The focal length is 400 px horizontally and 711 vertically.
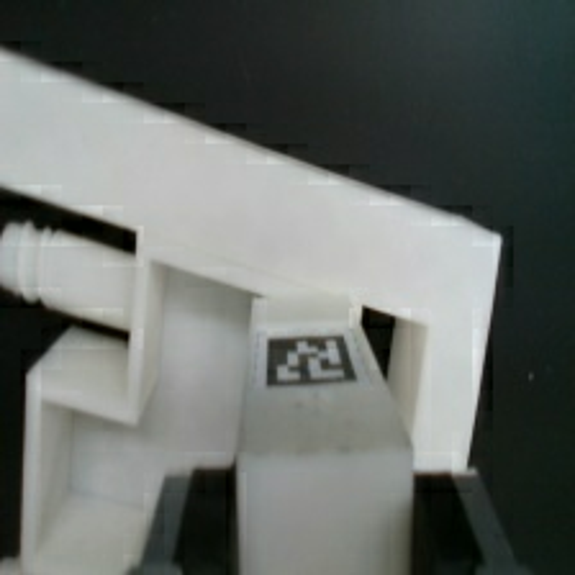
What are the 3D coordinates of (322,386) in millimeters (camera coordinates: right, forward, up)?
(6, 80, -12)

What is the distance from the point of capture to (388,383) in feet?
0.524

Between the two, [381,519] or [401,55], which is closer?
[381,519]

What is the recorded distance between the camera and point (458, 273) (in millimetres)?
128

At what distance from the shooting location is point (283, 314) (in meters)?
0.111

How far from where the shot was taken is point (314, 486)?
0.066 meters

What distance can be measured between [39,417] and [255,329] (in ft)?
0.272

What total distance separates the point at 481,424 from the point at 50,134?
6.55 inches

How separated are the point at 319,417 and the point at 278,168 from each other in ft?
0.193

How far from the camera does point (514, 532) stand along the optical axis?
0.174 meters

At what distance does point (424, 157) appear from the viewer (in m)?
0.154

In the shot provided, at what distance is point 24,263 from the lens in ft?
0.442

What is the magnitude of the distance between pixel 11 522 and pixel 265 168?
0.133 metres

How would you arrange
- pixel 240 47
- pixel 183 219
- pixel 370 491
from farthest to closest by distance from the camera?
pixel 240 47 → pixel 183 219 → pixel 370 491

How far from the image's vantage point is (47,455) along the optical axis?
14.1cm

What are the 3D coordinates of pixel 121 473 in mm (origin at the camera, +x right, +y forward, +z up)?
(-67, 160, -42)

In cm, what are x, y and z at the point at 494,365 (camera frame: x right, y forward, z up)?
(8.2, 16.5, -1.9)

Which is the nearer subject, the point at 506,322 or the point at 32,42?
the point at 32,42

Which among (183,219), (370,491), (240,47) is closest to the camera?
(370,491)

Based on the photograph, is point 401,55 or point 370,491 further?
point 401,55

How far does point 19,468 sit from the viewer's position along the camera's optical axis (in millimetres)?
159

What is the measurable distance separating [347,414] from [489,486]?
127 mm

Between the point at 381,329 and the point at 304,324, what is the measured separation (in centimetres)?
6.8
